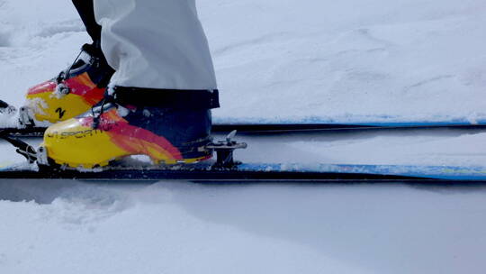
The length of the ski boot at (135, 129) is about 1 ft.
The distance between the camera and the ski binding heel piece at (226, 151) comes out to 4 ft.
